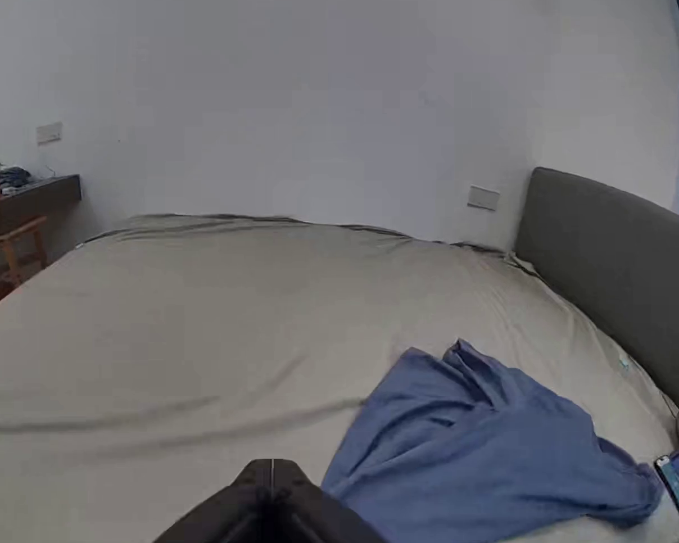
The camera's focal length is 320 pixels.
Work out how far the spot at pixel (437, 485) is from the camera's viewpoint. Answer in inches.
13.7in.
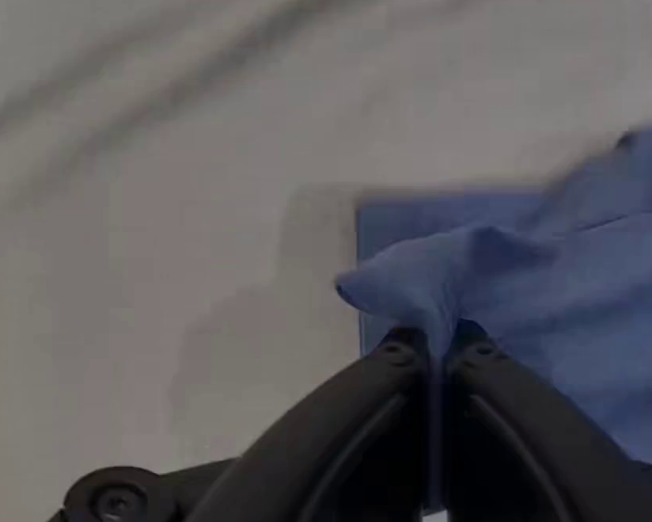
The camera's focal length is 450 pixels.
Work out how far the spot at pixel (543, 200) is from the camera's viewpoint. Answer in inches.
7.1in.
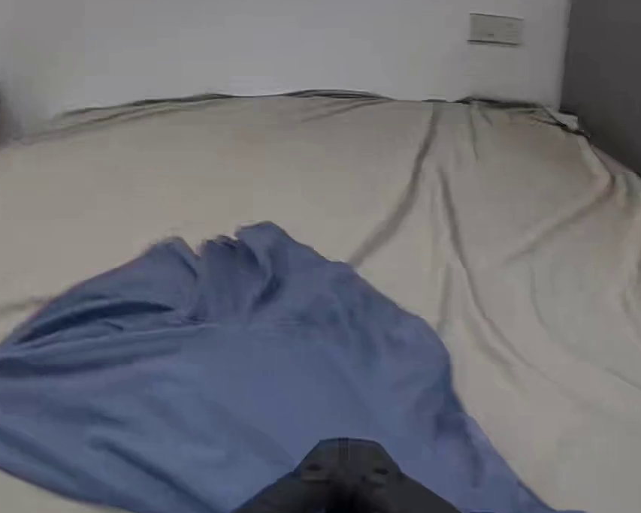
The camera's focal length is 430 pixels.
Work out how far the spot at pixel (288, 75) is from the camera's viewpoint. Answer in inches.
54.2in.
